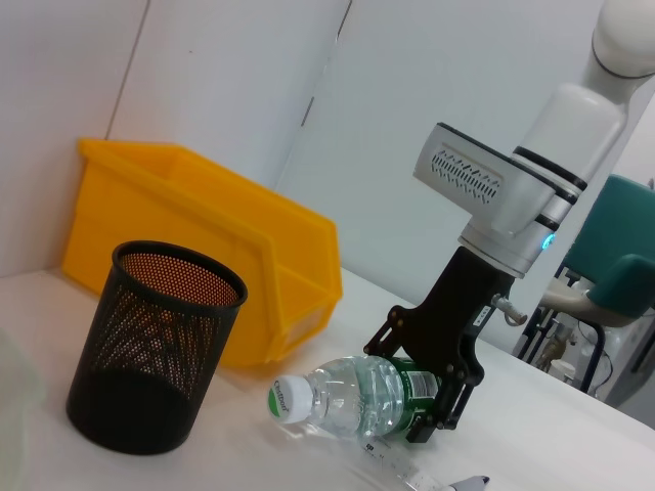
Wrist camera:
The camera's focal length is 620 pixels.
(1) Tell me how long the pen holder located at (x=154, y=347) is, end to end. Measure in metres. Just the number.
Solution: 0.128
(2) Is the pen holder located at (x=154, y=347)'s width bigger than 0.2m?
Solution: Nope
(3) Camera-to-bottle located at (x=353, y=397) range in metres? Just the number.
Solution: 0.443
(4) How far into the scene is the pen holder located at (x=154, y=347), counting from the camera in metres? Just the number.
Solution: 0.350
